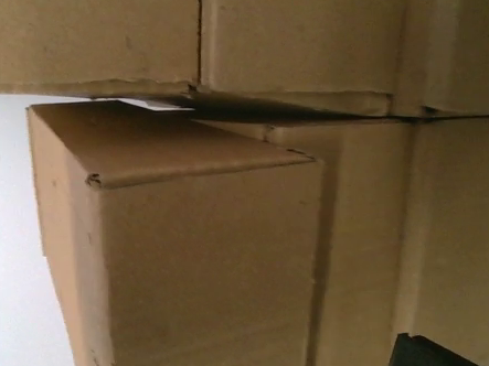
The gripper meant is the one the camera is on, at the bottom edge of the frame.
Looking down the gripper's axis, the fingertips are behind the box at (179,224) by 0.6 centimeters.
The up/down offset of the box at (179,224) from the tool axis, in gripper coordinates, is 3.1 centimeters up.
